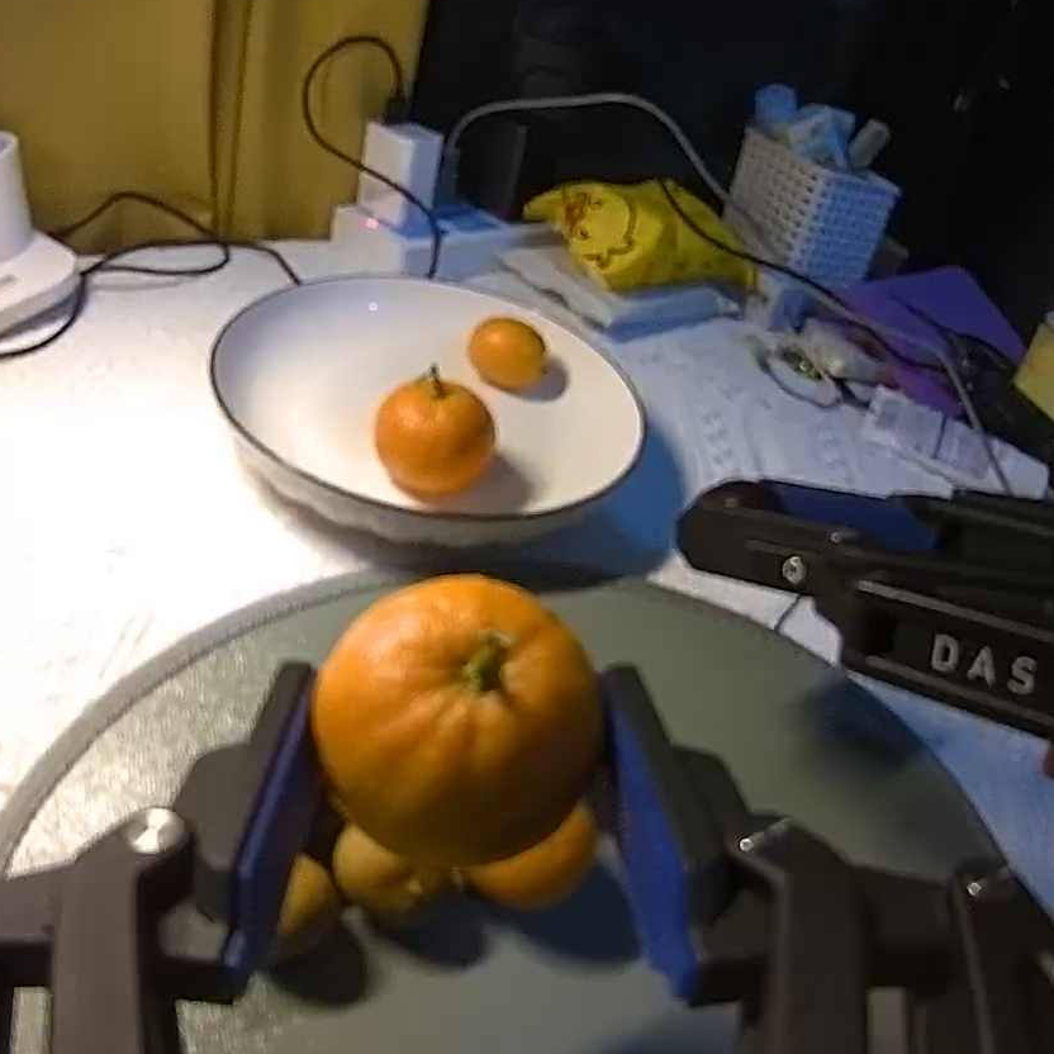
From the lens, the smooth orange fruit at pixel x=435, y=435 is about 11 in away.
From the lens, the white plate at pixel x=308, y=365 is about 13 in away.
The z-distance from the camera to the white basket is 19 in.
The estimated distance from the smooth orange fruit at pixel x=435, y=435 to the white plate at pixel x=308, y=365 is 4 in.
